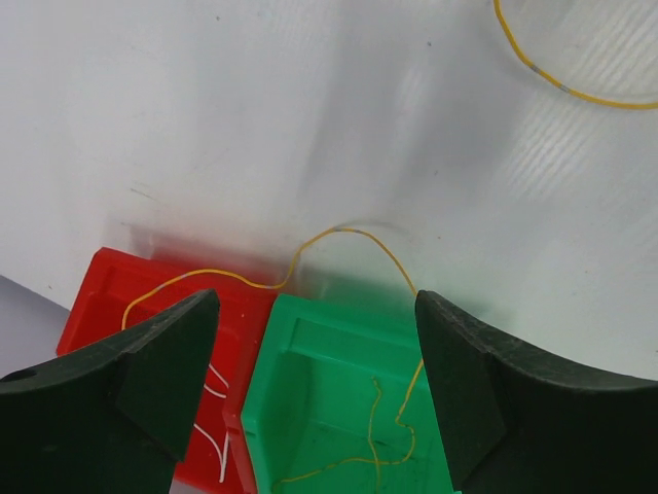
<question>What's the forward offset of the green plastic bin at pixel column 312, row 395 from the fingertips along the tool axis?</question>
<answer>~3.0 centimetres</answer>
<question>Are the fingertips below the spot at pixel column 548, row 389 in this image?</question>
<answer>no</answer>
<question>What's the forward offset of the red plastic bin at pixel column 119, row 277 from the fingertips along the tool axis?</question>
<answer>~5.8 centimetres</answer>
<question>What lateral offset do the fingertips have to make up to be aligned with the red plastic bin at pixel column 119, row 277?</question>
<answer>left 12.1 centimetres</answer>
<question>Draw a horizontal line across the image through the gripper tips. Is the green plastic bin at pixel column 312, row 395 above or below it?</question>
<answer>below</answer>
